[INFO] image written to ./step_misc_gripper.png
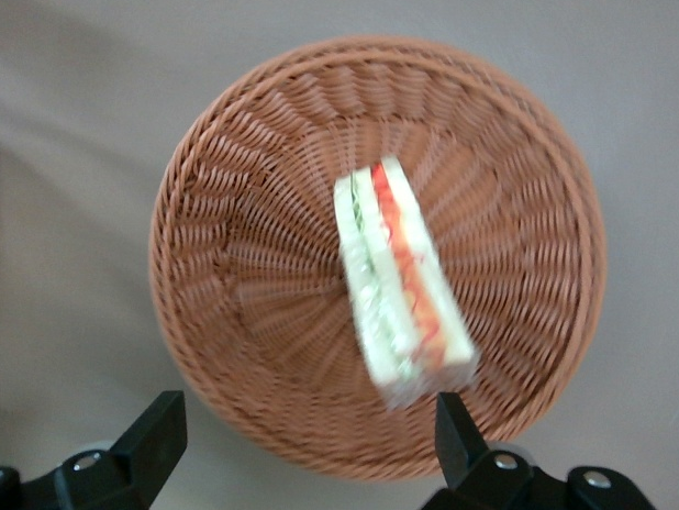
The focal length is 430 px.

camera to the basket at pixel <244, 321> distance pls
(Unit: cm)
33
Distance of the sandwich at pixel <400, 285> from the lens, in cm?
22
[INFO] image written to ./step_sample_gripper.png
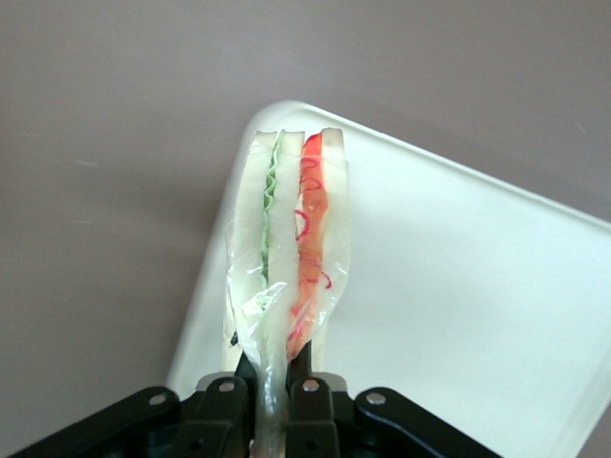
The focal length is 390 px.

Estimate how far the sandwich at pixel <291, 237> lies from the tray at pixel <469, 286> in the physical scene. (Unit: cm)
23
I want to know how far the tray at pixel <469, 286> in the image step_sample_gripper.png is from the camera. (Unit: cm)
32
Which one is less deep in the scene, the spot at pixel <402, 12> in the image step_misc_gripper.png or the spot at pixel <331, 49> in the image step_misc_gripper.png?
spot at pixel <331, 49> in the image step_misc_gripper.png
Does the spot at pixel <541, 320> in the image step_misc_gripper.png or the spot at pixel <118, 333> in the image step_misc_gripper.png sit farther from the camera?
spot at pixel <118, 333> in the image step_misc_gripper.png
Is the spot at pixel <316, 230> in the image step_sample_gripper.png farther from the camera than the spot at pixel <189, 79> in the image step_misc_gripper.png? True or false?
False
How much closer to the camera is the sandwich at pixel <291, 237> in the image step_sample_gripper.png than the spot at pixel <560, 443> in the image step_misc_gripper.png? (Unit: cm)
19
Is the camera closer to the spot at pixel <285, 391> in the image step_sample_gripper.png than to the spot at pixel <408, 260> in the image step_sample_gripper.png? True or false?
True
